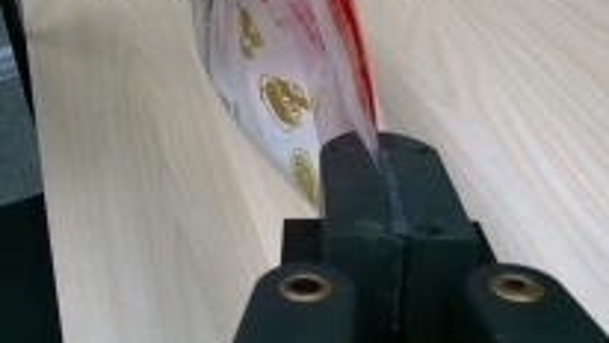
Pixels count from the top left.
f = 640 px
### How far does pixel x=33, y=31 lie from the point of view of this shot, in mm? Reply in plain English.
Along the camera's viewing axis, pixel x=33, y=31 is 453 mm out.

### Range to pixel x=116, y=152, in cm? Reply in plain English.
From the lens, pixel x=116, y=152 is about 38 cm away.

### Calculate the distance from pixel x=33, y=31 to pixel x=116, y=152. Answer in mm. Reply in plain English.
A string stretched from pixel x=33, y=31 to pixel x=116, y=152 would measure 141 mm.

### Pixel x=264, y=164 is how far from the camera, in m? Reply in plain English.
Along the camera's viewing axis, pixel x=264, y=164 is 0.36 m out.

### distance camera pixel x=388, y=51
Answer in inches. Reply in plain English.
The camera sees pixel x=388, y=51 at a depth of 16 in.

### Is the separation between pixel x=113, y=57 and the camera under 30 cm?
No.

